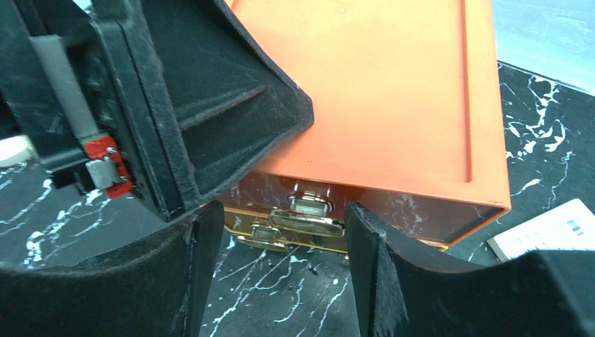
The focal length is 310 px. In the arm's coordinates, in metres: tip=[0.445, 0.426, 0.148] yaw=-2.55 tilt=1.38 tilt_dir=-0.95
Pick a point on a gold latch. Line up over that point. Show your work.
Gold latch: at (305, 221)
Where the gripper would land: (282, 207)
Gap right in the picture ≈ 0.011 m
Gap up in the picture ≈ -0.007 m
Picture right, in the arm's axes = (cos(yaw), sin(yaw)) = (cos(-2.55), sin(-2.55)) = (-0.830, -0.558)
Picture up, in the arm's axes = (-sin(yaw), cos(yaw)) = (0.558, -0.830)
Move = gap right × picture right + gap up × picture up = 0.011 × (-0.830, -0.558) + (-0.007) × (0.558, -0.830) = (-0.013, 0.000) m
Target = tip + move = (0.445, 0.426) + (-0.013, 0.000) = (0.432, 0.426) m
Length of the move = √((-0.013)² + 0.000²) = 0.013 m
Lined up before the move (within 0.02 m)? 0.013 < 0.02, so yes
